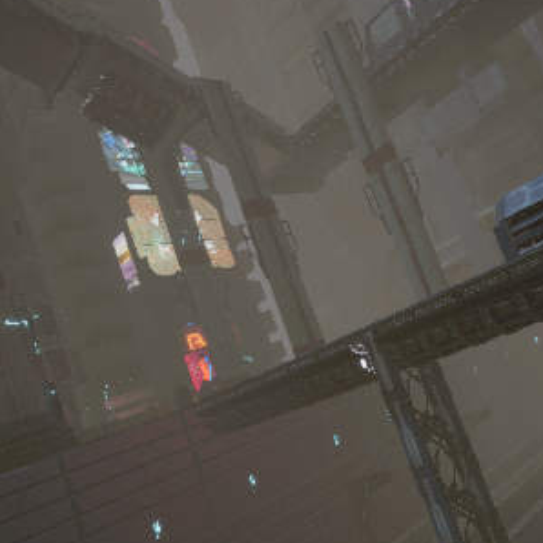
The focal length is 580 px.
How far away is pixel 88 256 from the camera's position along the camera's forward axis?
46601mm

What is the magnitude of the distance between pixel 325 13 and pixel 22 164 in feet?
106

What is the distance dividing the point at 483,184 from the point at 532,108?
666 centimetres

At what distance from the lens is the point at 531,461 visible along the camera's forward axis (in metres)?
40.0

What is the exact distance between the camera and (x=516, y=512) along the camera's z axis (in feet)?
102

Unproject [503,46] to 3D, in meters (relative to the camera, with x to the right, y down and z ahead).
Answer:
(16.95, -16.27, 40.68)

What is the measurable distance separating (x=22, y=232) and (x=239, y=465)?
20963mm

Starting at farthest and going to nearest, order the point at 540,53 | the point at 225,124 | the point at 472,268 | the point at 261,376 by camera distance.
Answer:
the point at 472,268, the point at 540,53, the point at 225,124, the point at 261,376

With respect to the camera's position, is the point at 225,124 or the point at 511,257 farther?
the point at 225,124

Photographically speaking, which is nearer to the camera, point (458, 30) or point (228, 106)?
point (458, 30)

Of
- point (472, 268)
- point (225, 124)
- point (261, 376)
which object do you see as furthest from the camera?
point (472, 268)

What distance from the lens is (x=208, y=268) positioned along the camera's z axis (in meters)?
40.6

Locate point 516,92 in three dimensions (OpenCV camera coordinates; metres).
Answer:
(17.03, -12.38, 38.55)

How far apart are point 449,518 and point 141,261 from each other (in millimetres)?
30802

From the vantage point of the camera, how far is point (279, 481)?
106 feet

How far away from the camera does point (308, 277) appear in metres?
76.2

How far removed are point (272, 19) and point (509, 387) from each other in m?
53.4

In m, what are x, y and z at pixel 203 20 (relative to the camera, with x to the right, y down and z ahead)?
(-8.49, -33.82, 82.94)

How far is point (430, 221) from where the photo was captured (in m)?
50.9

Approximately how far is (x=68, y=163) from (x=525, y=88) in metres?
34.7

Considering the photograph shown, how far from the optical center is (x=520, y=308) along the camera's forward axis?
16788 mm

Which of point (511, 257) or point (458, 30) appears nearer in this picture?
point (511, 257)

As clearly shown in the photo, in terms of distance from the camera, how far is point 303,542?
31616 mm
